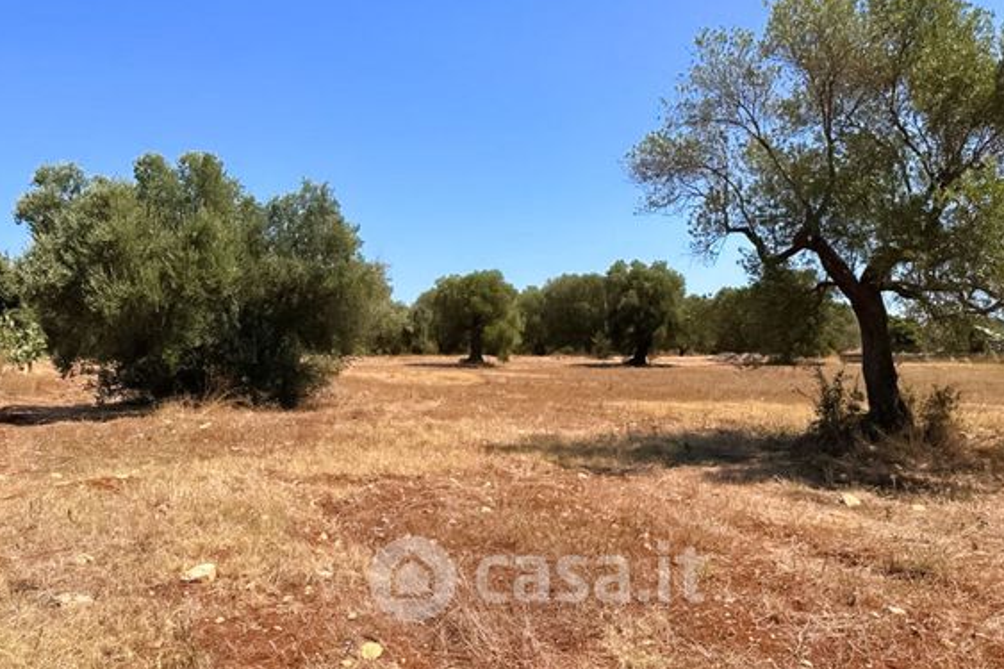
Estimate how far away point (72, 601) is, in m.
5.531
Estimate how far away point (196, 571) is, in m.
6.207
